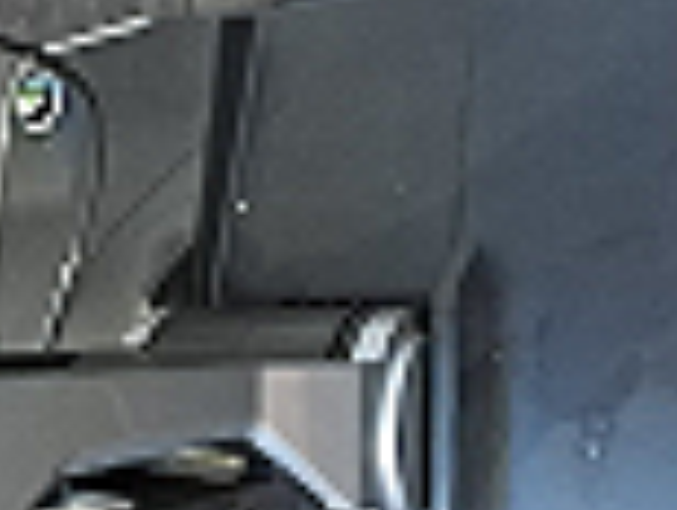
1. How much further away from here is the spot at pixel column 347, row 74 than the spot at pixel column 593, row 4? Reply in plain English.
10.1 centimetres.
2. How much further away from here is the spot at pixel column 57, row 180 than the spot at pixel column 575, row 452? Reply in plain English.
19.0 centimetres.
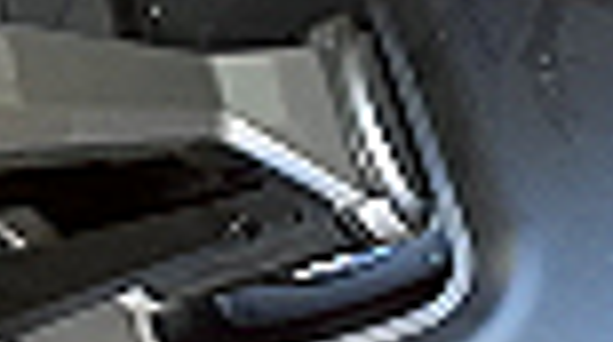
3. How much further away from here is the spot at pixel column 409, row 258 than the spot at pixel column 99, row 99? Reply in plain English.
23.7 centimetres.
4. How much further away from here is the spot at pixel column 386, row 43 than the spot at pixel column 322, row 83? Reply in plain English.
5.3 centimetres.
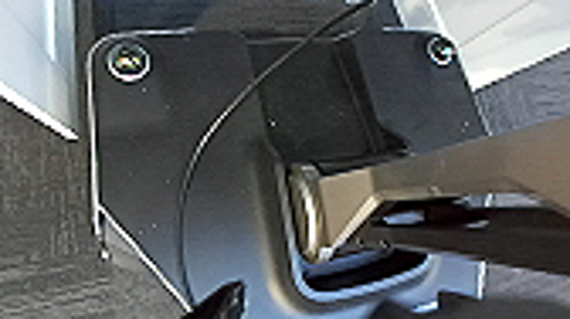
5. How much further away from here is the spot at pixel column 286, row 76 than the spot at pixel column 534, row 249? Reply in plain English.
37.0 centimetres.
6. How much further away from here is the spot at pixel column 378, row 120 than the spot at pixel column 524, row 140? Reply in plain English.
36.3 centimetres.
